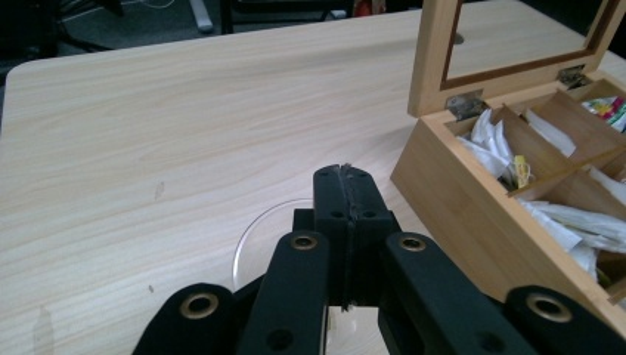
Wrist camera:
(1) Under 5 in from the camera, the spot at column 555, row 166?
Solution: No
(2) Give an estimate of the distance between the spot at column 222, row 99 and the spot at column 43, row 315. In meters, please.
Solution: roughly 0.230 m
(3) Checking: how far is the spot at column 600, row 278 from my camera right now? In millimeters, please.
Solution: Maybe 198 mm.
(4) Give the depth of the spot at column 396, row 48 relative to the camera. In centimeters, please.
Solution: It's about 44.7 cm away.
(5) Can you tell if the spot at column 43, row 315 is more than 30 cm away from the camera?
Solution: No
